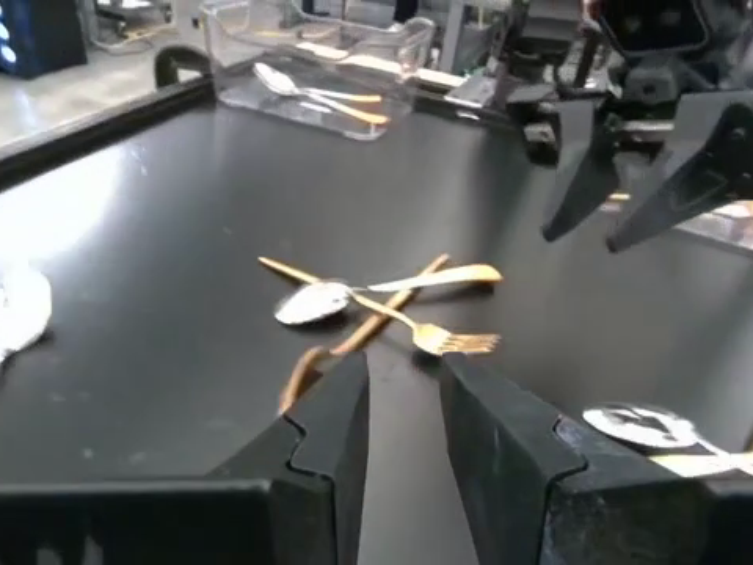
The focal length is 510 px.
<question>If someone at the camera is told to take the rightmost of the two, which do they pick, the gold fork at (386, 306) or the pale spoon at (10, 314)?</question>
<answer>the gold fork</answer>
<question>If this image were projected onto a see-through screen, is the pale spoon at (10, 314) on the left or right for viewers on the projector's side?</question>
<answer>left</answer>
